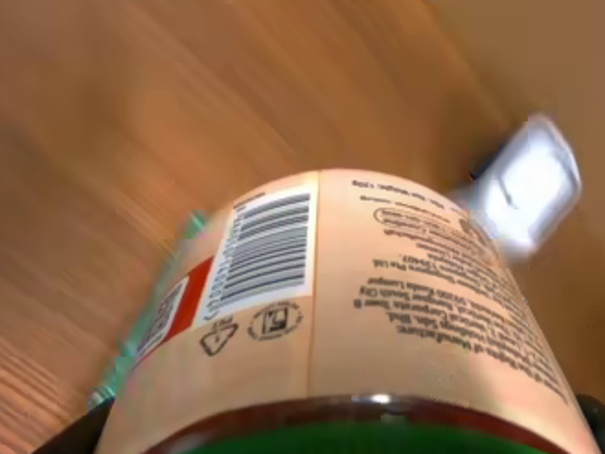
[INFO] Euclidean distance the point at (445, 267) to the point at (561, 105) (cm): 63.4
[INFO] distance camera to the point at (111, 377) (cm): 47.2
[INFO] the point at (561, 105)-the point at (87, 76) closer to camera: point at (87, 76)
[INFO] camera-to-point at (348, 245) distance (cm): 8.6
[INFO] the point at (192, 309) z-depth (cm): 8.6
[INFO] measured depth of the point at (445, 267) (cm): 8.4
